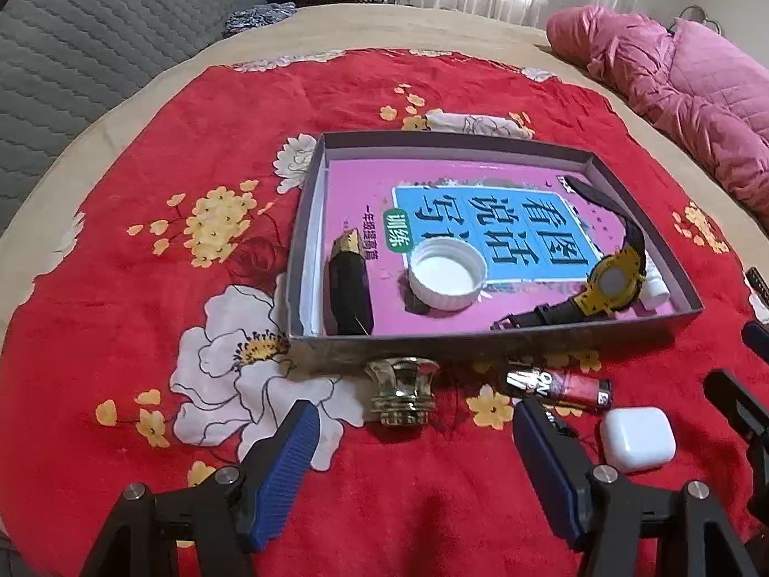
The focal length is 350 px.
how wide would u say the white plastic lid seen at (448,272) is
[a] 50 millimetres [b] 15 millimetres [c] 28 millimetres [d] 9 millimetres
Answer: [a] 50 millimetres
What is the distance between the red flowered blanket seen at (145,363) and the grey shallow box seen at (323,351), measured point to point?
[a] 64 millimetres [b] 119 millimetres [c] 34 millimetres
Answer: [b] 119 millimetres
At what distance from the camera does the red flowered blanket appear?
[a] 161 millimetres [b] 1320 millimetres [c] 325 millimetres [d] 655 millimetres
Answer: [a] 161 millimetres
